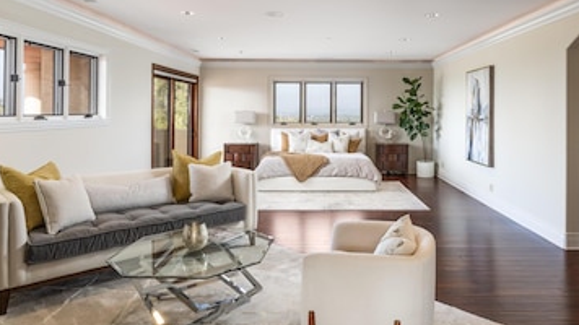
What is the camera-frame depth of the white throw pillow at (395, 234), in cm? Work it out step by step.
Edge pixels: (375, 247), (417, 247)
True size across the line of sight ~ 23.4 cm
Size in pixels = 417 - 375 = 42 px
Focal length ~ 450 px
Depth = focal length * true size / size in pixels = 450 * 23.4 / 42 = 250.7 cm
